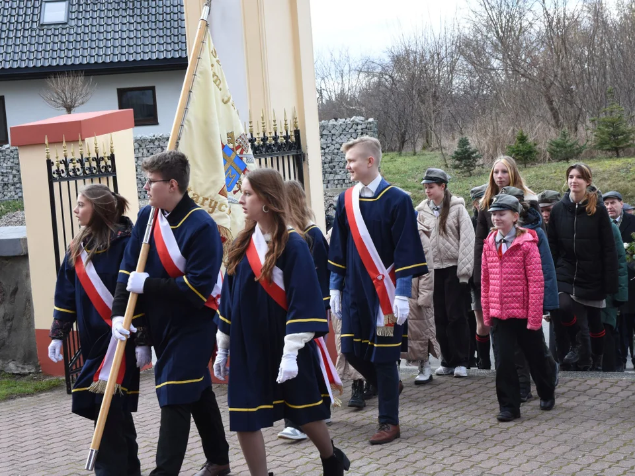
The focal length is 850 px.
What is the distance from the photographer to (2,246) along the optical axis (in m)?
8.49

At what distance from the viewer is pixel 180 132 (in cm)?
559

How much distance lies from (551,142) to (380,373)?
16.3m

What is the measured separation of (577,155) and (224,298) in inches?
699

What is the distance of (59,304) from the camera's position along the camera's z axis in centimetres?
503

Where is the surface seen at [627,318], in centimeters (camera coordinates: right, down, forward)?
(315, 82, 865)

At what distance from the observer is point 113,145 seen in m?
8.38

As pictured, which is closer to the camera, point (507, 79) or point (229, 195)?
point (229, 195)

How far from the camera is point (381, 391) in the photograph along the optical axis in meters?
5.72

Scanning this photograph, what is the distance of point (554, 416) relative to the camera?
238 inches

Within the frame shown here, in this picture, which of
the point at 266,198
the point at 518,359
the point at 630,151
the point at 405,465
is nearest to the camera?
the point at 266,198

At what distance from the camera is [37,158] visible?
8263mm

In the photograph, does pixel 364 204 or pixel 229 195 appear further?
pixel 229 195

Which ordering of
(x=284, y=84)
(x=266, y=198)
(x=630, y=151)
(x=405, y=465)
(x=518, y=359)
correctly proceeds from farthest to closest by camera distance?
(x=630, y=151), (x=284, y=84), (x=518, y=359), (x=405, y=465), (x=266, y=198)

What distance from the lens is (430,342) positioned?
716 centimetres

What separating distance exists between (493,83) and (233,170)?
21.3 metres

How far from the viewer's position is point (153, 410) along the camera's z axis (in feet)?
22.9

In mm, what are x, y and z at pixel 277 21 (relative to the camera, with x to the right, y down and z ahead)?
(-385, -2085, 8178)

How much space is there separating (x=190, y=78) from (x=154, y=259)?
182 centimetres

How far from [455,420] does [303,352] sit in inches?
83.8

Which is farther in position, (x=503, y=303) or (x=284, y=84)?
(x=284, y=84)

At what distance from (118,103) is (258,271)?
27.2 metres

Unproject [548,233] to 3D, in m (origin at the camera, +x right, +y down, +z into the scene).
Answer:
(2.10, -0.05, 7.74)
